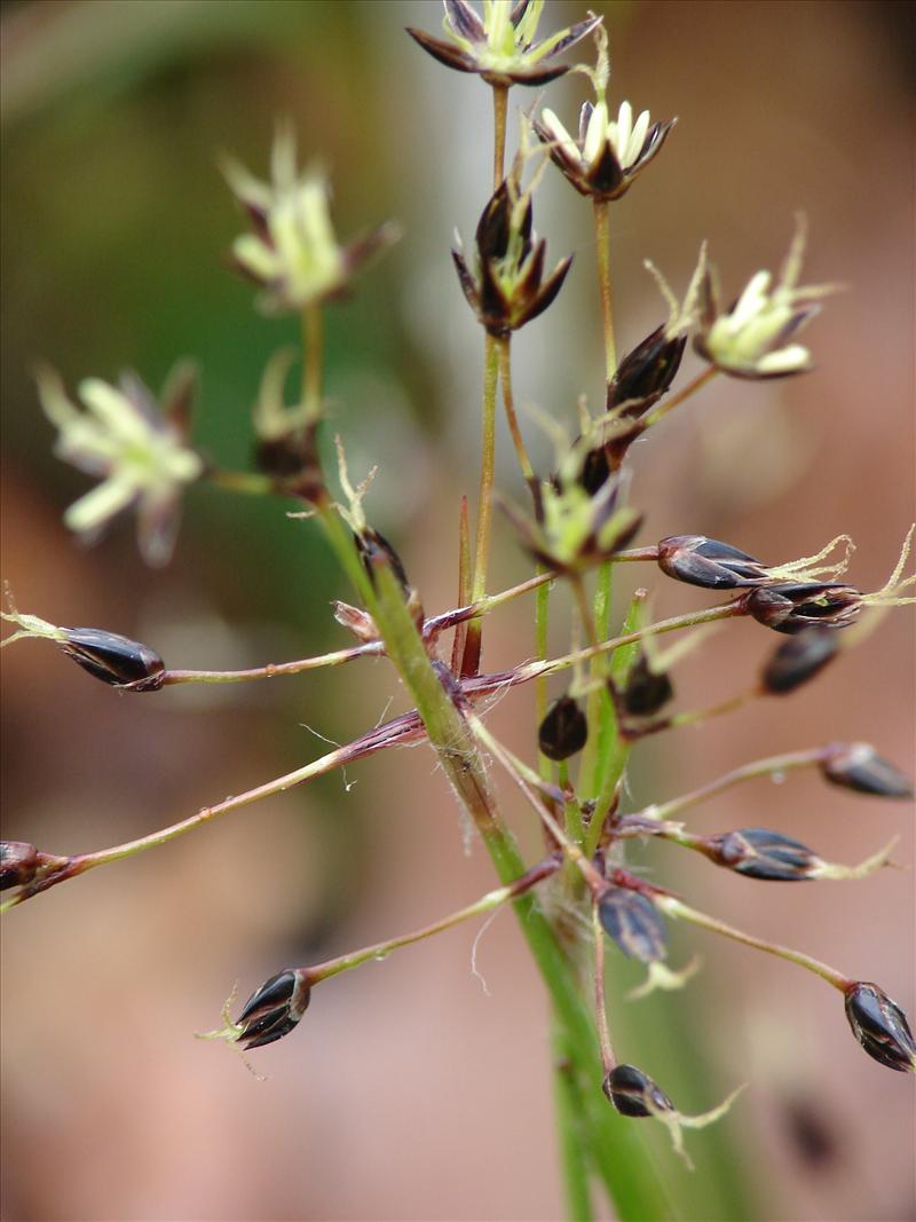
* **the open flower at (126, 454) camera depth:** 1.9 in
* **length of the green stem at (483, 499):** 0.4 in
